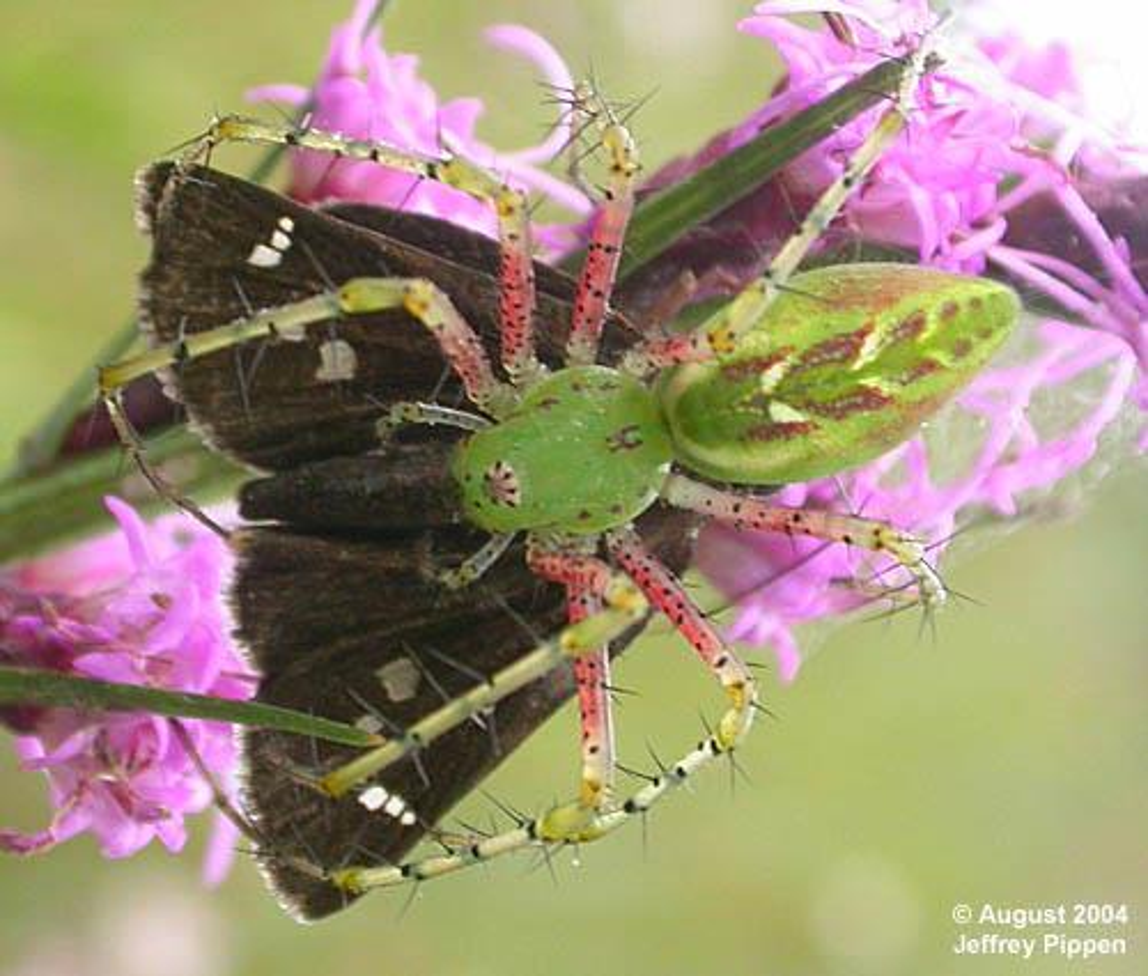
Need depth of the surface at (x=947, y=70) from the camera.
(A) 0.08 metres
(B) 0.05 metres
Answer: (A)
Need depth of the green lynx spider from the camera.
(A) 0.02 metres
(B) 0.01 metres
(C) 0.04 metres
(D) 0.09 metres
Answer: (D)
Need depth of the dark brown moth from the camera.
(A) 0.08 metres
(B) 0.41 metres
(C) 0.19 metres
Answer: (A)
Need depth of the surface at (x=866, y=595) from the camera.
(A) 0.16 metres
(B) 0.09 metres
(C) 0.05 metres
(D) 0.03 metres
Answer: (B)
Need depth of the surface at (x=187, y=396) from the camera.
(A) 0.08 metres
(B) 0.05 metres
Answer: (A)
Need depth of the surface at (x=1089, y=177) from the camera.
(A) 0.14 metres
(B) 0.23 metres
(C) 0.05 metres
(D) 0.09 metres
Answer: (D)
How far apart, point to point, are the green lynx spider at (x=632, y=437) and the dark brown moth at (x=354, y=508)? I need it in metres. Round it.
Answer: 0.01 metres
